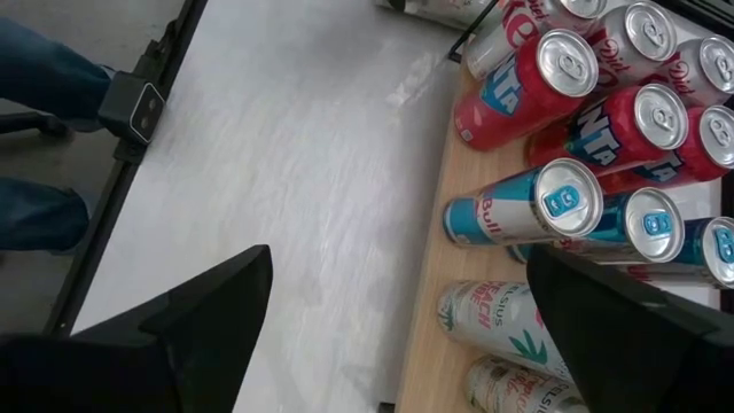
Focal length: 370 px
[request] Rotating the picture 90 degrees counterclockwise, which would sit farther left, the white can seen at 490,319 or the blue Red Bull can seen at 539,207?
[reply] the blue Red Bull can
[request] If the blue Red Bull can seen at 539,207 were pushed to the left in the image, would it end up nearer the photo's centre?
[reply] yes
